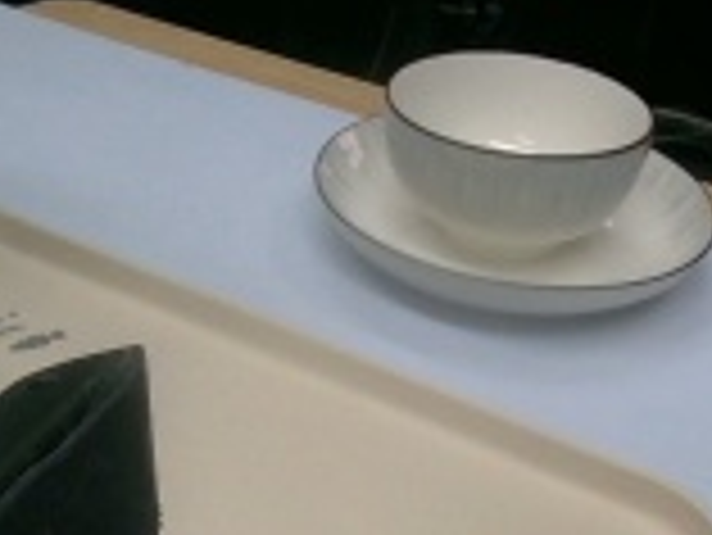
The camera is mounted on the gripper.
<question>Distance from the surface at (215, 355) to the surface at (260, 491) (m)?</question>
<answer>0.074m.</answer>
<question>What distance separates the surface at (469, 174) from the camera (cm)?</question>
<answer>38.6cm.</answer>
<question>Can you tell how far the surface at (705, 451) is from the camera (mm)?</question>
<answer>338mm.</answer>
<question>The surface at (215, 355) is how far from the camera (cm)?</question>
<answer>36.8cm.</answer>
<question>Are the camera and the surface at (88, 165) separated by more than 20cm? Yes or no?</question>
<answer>Yes.</answer>
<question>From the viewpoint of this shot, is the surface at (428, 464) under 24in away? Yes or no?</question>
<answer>Yes.</answer>
